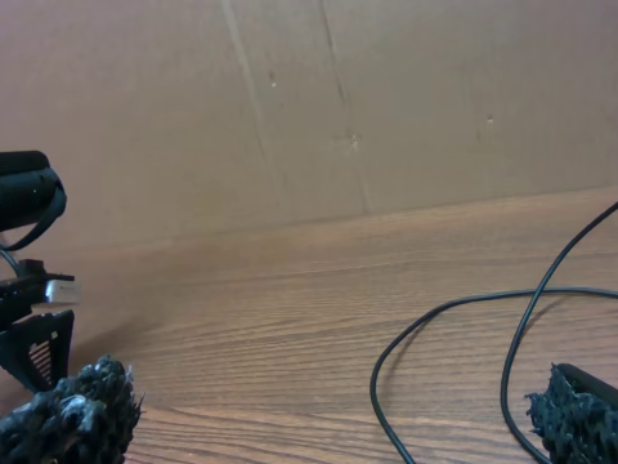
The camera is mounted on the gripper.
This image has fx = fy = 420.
[request] Give the depth of the spot at 108,433 relative to the camera. I need it in mm.
[reply] 89 mm
[request] Give the depth of the spot at 601,38 relative to the camera. I need it in mm.
[reply] 460 mm
[request] Give the depth of the spot at 205,273 relative to the camera. I need it in mm.
[reply] 629 mm
[request] Give the depth of the spot at 220,422 relative to the camera. I need it in mm.
[reply] 356 mm
[request] Give the depth of the spot at 411,139 relative to the camera. I need it in mm.
[reply] 581 mm
[request] Give the depth of the spot at 571,236 relative to the camera. I need it in mm.
[reply] 451 mm
[request] Is the spot at 245,148 out past 360 mm from the camera? Return a boolean.
[reply] true
